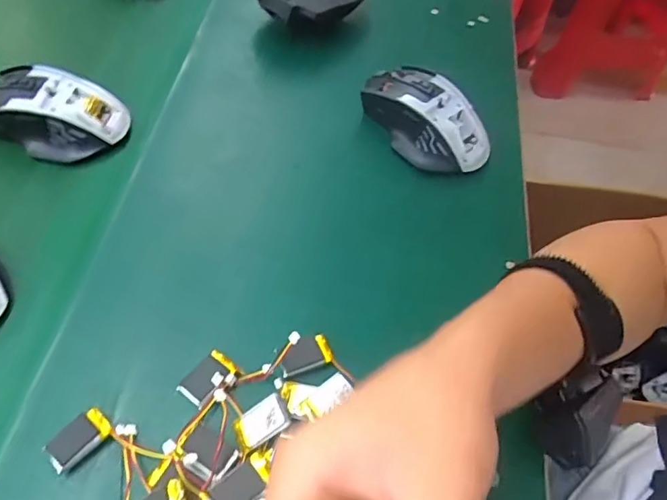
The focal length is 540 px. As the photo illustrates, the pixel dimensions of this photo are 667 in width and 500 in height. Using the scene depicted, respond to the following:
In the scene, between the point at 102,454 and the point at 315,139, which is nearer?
the point at 102,454

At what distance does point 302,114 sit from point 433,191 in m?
0.124

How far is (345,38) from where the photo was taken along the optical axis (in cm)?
51.0

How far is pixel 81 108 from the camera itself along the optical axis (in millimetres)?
396

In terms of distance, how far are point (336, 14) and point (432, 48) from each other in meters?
0.124

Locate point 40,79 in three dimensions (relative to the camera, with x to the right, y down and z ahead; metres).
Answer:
(-0.220, -0.128, 0.397)

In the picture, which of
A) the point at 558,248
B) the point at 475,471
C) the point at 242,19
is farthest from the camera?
the point at 242,19

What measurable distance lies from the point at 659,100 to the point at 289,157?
168.4cm

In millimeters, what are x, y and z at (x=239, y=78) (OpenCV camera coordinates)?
(-79, -144, 449)

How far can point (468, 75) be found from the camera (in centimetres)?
57.7

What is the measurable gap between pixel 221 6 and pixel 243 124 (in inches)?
7.42

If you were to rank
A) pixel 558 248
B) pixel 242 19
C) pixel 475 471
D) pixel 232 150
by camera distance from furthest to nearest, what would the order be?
pixel 242 19
pixel 232 150
pixel 558 248
pixel 475 471

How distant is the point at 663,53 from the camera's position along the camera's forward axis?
1757 millimetres

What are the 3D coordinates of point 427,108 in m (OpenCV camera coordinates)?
(0.072, -0.108, 0.413)

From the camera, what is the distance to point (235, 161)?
1.362 feet

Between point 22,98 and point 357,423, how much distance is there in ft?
1.129

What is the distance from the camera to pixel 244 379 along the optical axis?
0.320 metres

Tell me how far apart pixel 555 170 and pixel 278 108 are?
152.2 centimetres

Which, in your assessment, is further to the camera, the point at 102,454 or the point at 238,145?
the point at 238,145

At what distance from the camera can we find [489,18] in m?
0.548

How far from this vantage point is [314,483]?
7.17 inches

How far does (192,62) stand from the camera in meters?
0.432

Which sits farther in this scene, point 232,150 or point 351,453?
point 232,150
